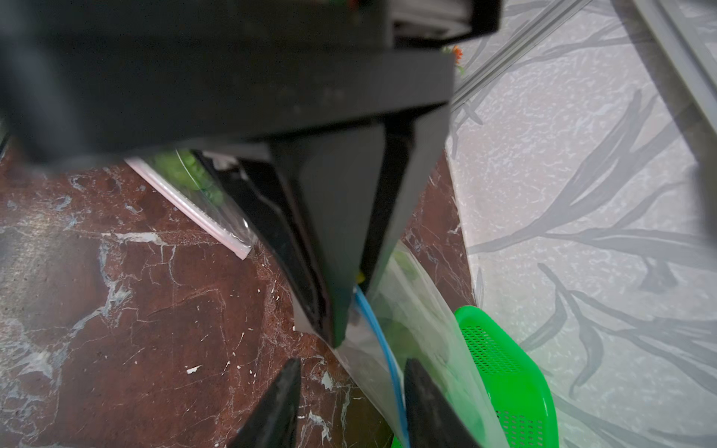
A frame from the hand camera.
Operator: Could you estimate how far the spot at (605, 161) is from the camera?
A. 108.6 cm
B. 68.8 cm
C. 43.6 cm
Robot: C.
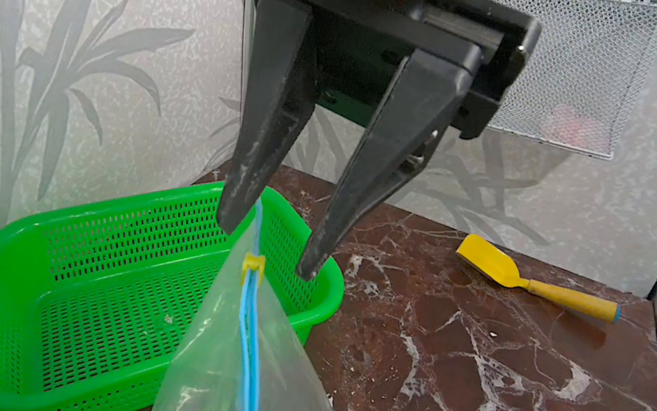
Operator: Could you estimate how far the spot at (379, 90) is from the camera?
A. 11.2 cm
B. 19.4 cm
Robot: B.
